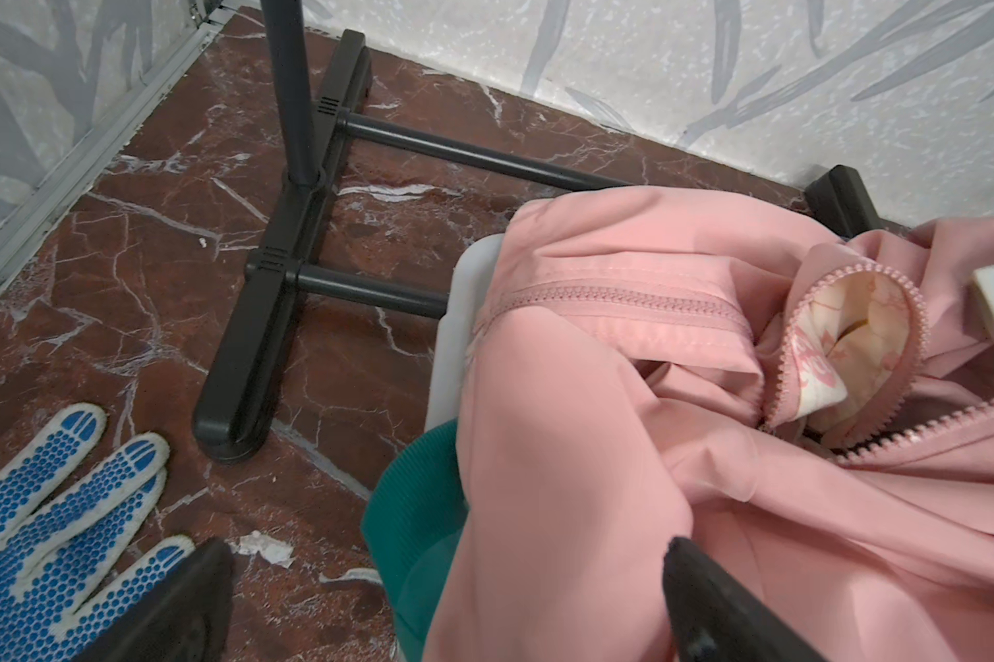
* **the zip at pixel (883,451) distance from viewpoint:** 175 millimetres
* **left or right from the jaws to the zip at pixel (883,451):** Right
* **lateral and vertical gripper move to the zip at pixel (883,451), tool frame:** Right: 170 millimetres; down: 37 millimetres
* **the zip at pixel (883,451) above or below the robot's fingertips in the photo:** Above
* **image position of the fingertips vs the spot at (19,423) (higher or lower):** Lower
